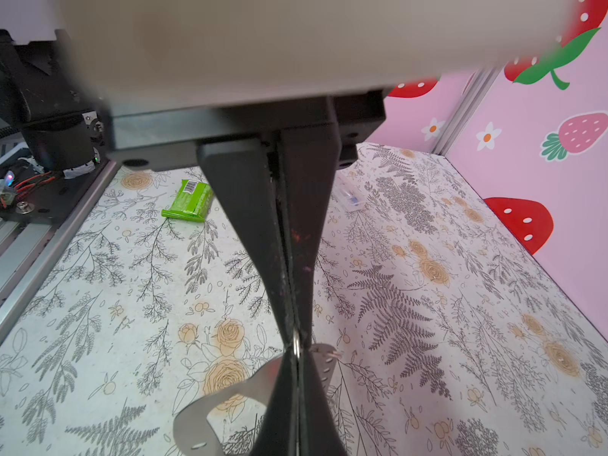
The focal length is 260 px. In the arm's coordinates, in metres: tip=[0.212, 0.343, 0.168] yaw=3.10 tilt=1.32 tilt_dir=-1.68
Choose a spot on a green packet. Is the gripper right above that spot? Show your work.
Green packet: at (187, 206)
Spot straight below the gripper: (242, 452)
Gap right in the image: about -0.110 m
Gap up in the image: about 0.232 m
Image right, in the arm's axes = (cos(yaw), sin(yaw)) = (cos(3.10), sin(3.10)) = (-0.999, 0.042)
Image up, in the arm's axes = (-sin(yaw), cos(yaw)) = (-0.042, -0.999)
Move = gap right * image right + gap up * image up = -0.110 * (-0.999, 0.042) + 0.232 * (-0.042, -0.999) = (0.100, -0.236) m
Goal = tip + move = (0.212, 0.343) + (0.100, -0.236) = (0.312, 0.107) m
Length of the move = sqrt(0.100^2 + (-0.236)^2) = 0.256 m
Lined up (within 0.02 m)? 0.256 >= 0.02, so no
